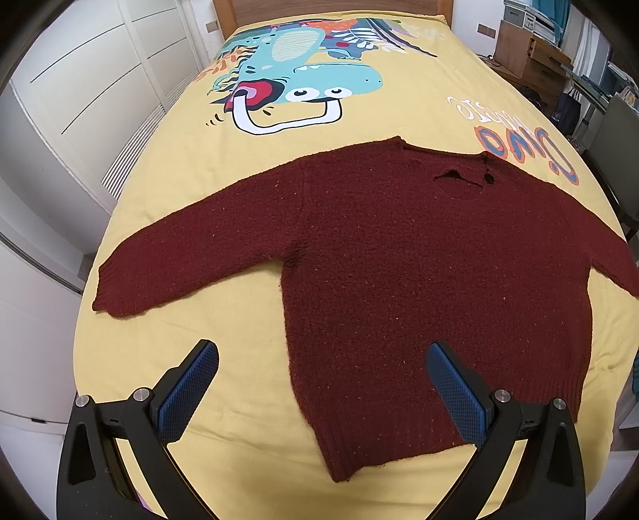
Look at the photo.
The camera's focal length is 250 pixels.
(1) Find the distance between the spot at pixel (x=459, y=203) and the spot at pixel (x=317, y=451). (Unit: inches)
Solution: 14.7 in
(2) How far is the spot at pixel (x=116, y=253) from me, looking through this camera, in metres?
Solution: 0.351 m
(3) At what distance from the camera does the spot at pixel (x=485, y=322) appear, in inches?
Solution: 9.7 in
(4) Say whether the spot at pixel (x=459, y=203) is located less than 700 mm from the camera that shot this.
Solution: yes
